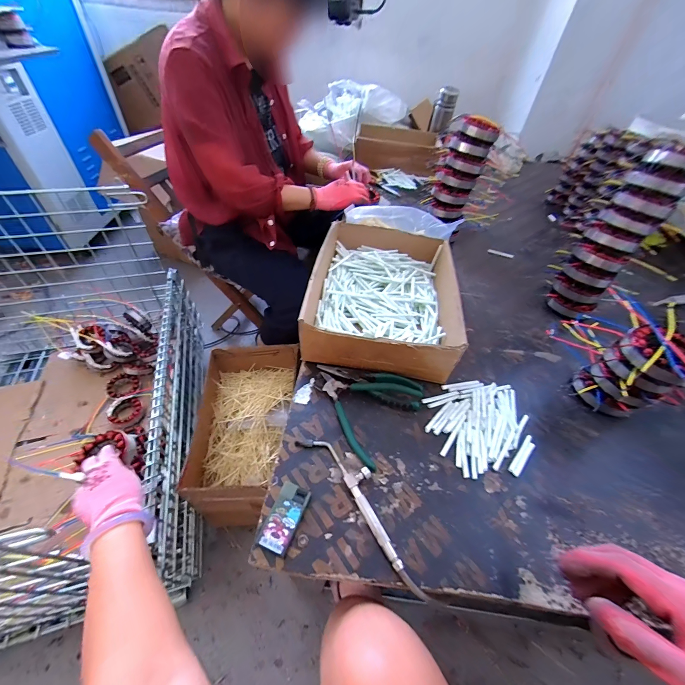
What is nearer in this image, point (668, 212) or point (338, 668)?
point (338, 668)

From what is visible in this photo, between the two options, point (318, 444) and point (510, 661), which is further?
point (510, 661)

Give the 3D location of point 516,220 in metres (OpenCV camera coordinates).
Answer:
(0.616, -0.431, 1.073)

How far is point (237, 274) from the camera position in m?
0.851

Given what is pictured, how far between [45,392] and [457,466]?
3.722 ft

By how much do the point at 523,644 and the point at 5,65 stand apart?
2.299 meters

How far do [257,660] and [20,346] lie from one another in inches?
44.51

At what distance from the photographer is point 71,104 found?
4.202ft

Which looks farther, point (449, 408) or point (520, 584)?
point (449, 408)

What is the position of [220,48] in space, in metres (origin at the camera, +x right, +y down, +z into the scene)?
(-0.252, -0.606, 0.622)

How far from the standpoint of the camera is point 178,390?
740mm

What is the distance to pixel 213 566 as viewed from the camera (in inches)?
29.44

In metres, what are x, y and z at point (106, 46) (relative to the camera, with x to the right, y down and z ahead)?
(-1.089, -1.364, 1.391)

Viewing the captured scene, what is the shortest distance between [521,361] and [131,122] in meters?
2.303

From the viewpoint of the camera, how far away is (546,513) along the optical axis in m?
0.368

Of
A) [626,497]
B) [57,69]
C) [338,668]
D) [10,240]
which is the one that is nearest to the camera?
[338,668]

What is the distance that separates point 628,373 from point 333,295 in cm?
44.5

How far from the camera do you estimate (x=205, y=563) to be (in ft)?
2.467

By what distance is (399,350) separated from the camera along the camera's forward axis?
429mm

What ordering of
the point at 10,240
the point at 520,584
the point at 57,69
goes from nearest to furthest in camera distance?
the point at 520,584, the point at 10,240, the point at 57,69

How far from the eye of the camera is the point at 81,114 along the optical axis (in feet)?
4.371

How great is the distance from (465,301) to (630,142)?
0.629 m

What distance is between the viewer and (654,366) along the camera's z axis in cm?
38.4
